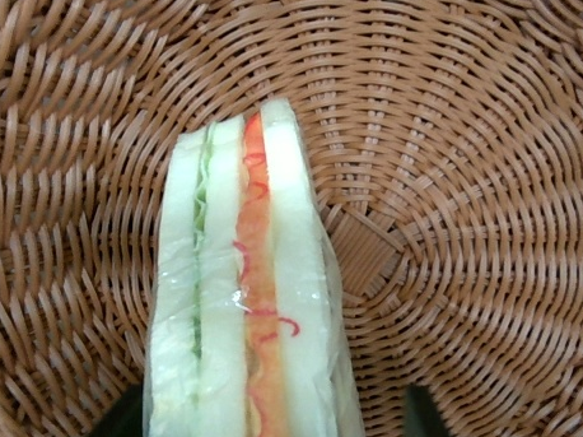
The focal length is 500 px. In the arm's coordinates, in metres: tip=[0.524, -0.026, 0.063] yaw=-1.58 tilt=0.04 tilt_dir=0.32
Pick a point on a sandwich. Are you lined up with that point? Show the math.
Sandwich: pixel (246, 363)
Spot straight below the gripper: (282, 400)
Offset right in the picture ≈ -0.006 m
Offset up in the picture ≈ 0.026 m
Picture right, in the arm's axes = (cos(yaw), sin(yaw)) = (cos(-1.58), sin(-1.58)) = (-0.009, -1.000)
Picture up, in the arm's axes = (-sin(yaw), cos(yaw)) = (1.000, -0.009)
Move = offset right × picture right + offset up × picture up = -0.006 × (-0.009, -1.000) + 0.026 × (1.000, -0.009) = (0.026, 0.006) m
New position = tip + move = (0.524, -0.026) + (0.026, 0.006) = (0.550, -0.020) m
Length of the move = √(0.026² + 0.006²) = 0.027 m
Lined up (within 0.02 m)? 0.027 ≥ 0.02, so no
